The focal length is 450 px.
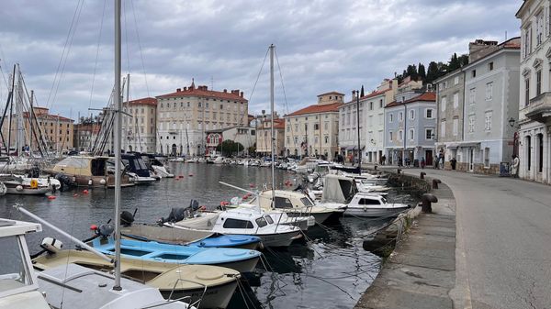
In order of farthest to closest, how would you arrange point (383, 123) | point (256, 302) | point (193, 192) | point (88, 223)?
1. point (383, 123)
2. point (193, 192)
3. point (88, 223)
4. point (256, 302)

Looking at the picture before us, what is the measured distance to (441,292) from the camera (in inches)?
334

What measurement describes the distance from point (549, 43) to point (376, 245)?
22.7 metres

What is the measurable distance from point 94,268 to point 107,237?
285 centimetres

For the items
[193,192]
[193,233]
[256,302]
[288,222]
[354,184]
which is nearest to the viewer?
[256,302]

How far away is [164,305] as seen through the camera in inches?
292

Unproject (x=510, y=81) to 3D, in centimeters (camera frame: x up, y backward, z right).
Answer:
(710, -4366, 2266)

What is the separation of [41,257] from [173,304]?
6.37 meters

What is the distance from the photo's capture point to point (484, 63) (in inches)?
1864

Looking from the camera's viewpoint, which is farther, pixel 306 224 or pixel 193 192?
pixel 193 192

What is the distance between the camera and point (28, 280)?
6.31m

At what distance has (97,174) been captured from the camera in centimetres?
4509

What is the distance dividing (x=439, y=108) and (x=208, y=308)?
2228 inches

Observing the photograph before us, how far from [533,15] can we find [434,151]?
30.8 m

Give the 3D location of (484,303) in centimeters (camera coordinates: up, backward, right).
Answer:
(-258, -783, 362)

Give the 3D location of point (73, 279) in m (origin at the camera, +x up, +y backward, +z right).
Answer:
(-2.34, -8.46, -3.77)

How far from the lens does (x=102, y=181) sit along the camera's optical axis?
143ft

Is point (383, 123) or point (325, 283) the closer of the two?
point (325, 283)

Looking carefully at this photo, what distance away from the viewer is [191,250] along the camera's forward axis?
13.6 m

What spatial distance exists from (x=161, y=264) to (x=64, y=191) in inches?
1303

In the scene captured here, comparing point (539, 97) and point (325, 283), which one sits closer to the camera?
point (325, 283)

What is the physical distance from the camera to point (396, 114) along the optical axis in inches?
2889

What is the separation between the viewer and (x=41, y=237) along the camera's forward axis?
62.9 feet
